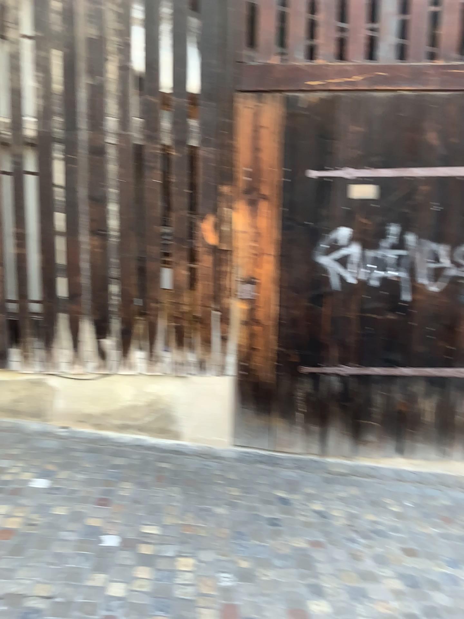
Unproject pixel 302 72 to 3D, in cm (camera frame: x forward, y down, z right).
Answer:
(344, -157, 46)

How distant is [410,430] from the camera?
3.77 metres

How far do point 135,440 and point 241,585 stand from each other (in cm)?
162

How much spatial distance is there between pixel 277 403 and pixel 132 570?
1.69 meters

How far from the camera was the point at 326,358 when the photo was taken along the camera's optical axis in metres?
3.72

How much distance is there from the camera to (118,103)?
11.6ft

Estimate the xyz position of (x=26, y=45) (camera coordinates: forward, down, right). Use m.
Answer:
(3.49, -1.77, -1.40)

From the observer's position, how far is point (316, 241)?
3602 mm

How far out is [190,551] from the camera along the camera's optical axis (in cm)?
258

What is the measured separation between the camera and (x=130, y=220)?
11.9ft

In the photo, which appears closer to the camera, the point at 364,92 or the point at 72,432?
the point at 364,92

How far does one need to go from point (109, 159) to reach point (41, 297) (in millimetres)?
1110

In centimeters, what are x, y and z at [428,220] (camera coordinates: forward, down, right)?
(353, -60, 134)

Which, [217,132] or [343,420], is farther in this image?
[343,420]

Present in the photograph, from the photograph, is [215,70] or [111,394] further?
[111,394]

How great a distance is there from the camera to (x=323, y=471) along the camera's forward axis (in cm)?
367

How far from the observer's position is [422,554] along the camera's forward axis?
278 centimetres

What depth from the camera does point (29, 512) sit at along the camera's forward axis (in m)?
2.72

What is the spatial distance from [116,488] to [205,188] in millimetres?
2040

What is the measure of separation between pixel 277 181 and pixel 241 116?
0.50m

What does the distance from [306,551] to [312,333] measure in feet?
4.90
